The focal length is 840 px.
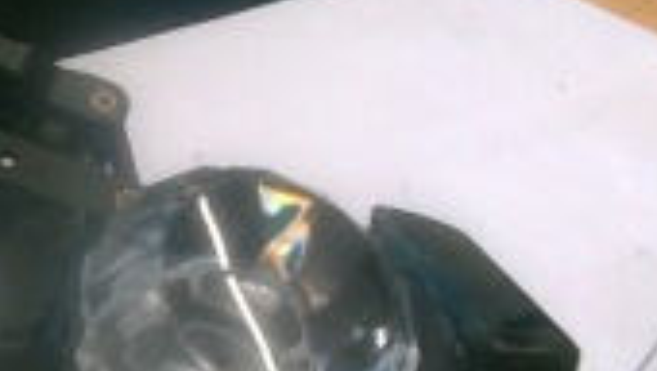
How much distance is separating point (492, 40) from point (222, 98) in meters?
0.16

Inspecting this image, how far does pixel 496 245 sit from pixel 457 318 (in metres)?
0.27

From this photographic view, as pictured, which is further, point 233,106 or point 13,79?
point 233,106

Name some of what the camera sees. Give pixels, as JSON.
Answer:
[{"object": "clear faceted knob", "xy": [241, 334]}]

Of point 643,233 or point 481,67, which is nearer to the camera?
point 643,233

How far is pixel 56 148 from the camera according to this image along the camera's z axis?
0.528 ft

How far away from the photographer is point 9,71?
0.503 feet

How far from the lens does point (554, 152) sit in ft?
1.33

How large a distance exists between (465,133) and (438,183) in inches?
1.75

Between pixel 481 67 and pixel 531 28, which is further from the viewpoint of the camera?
pixel 531 28

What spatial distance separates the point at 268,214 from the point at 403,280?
0.055ft

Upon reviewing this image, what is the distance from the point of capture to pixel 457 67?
469 millimetres

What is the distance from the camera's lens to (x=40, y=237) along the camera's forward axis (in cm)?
9.2

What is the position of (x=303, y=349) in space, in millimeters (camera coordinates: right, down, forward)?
(-3, 16, 84)

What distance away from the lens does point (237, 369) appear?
82 mm

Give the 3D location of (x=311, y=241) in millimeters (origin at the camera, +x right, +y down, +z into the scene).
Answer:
(-2, 6, 94)

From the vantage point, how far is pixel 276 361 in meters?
0.08

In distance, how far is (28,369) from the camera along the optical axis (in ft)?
0.23
